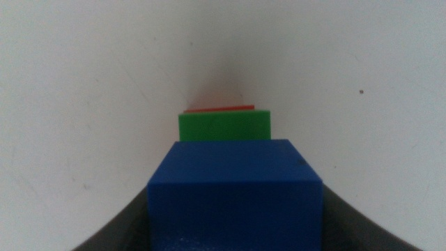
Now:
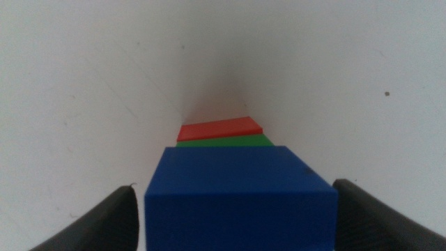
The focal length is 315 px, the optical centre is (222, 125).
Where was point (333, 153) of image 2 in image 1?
[315, 140]
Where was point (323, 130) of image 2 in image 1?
[307, 120]
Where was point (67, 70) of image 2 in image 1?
[93, 58]
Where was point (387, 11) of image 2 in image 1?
[361, 23]
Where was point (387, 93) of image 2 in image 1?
[361, 91]
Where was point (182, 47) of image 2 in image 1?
[191, 43]
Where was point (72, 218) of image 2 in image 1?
[85, 188]
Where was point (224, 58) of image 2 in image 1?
[225, 55]
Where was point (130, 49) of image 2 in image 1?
[147, 43]
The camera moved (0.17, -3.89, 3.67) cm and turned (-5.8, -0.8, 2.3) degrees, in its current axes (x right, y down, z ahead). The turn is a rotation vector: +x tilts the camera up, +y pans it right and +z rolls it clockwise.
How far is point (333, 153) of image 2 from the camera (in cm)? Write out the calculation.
Match in image 1: (315, 140)
Lens distortion: small
With the camera's turn undone = (315, 140) rotated by (5.8, 0.8, -2.3) degrees = (320, 104)
Shift in y = 104 - 153 = -49 px
Pixels from centre = 104 - 125 = -21 px
Depth = (focal length × move down - pixels from centre × move ahead) / shift = (315 × (-3.89) - (-21) × 3.67) / (-49) = (-1225.35 - (-77.07)) / (-49) = -1148.28 / (-49) = 23.4 cm
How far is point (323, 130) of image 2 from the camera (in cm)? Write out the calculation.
Match in image 1: (307, 120)
Lens distortion: small
With the camera's turn undone = (307, 120) rotated by (5.8, 0.8, -2.3) degrees = (311, 84)
Shift in y = 84 - 130 = -46 px
Pixels from centre = 84 - 125 = -41 px
Depth = (focal length × move down - pixels from centre × move ahead) / shift = (315 × (-3.89) - (-41) × 3.67) / (-46) = (-1225.35 - (-150.47)) / (-46) = -1074.88 / (-46) = 23.4 cm
